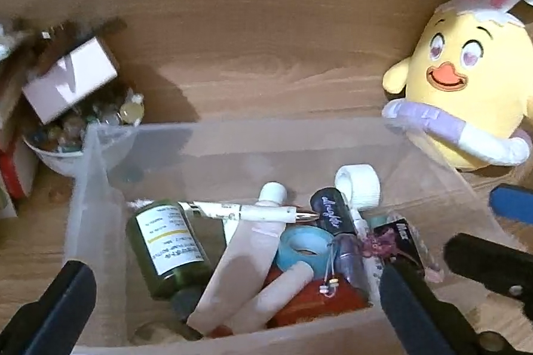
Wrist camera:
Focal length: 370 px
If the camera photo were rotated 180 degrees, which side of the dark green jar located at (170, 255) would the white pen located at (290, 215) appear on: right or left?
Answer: Left.
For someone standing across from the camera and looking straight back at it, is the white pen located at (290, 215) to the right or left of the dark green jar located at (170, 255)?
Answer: Left.
